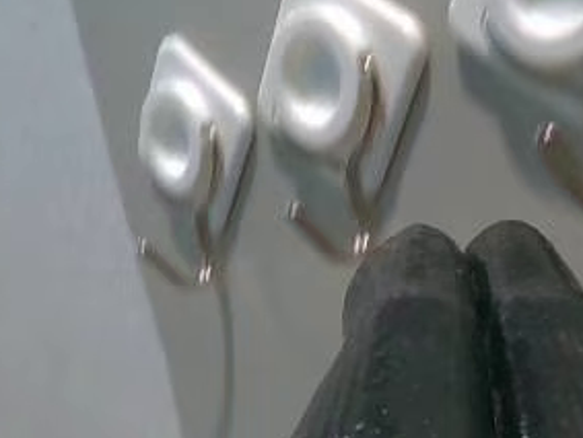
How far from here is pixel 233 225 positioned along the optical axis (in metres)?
0.232

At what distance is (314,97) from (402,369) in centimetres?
12.1

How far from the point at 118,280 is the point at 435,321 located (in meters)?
0.246

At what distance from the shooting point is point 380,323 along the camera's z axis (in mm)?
73

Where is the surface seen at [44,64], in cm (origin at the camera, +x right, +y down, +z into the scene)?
(-8.8, -5.5, 31.3)

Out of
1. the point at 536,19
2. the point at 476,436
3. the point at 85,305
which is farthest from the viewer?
the point at 85,305

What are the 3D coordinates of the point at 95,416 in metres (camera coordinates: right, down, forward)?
(-0.079, 0.081, 0.353)

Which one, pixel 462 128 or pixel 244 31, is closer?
pixel 462 128

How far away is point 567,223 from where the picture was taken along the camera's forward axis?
0.476ft

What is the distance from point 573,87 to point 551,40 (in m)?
0.011

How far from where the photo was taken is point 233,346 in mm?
249

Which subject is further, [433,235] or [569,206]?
[569,206]

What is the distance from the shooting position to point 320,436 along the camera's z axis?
0.065 meters

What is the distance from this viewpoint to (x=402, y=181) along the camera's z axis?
0.179 meters

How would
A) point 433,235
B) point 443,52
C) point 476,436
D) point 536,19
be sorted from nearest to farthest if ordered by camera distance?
1. point 476,436
2. point 433,235
3. point 536,19
4. point 443,52

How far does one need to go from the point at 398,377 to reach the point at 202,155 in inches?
6.33

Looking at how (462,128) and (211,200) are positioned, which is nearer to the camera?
(462,128)

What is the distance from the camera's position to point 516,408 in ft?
0.212

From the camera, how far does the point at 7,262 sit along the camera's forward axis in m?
0.392

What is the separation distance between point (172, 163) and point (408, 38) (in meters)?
0.094

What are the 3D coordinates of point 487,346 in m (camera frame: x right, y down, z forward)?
(0.018, 0.012, 0.074)

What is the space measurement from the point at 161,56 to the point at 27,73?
0.114 meters

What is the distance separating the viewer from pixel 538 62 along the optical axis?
0.133 metres
